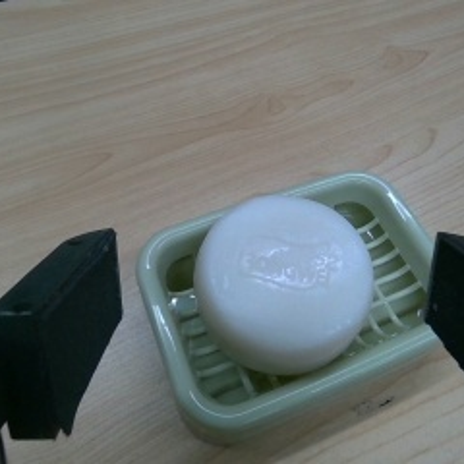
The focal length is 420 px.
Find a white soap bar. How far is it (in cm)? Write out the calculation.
Pixel: (285, 283)
Endpoints: (194, 285), (372, 285)
Size in the image = 372 - 194 = 178 px
Actual size ≈ 6.2 cm
Distance = focal length × actual size / size in the image = 420 × 6.2 / 178 = 14.6 cm
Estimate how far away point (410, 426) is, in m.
0.171
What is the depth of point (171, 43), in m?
0.287
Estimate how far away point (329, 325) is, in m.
0.140
